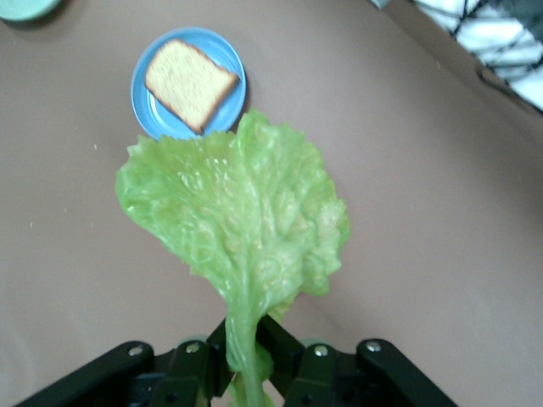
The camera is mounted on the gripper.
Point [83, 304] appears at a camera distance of 59.2 cm.
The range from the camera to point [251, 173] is 15.2 cm.
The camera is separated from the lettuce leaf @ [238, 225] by 14.0 cm.
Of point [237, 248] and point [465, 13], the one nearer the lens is point [237, 248].
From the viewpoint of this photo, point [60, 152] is 60.8 cm away.
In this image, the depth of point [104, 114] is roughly 59.3 cm.
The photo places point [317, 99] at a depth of 53.0 cm.
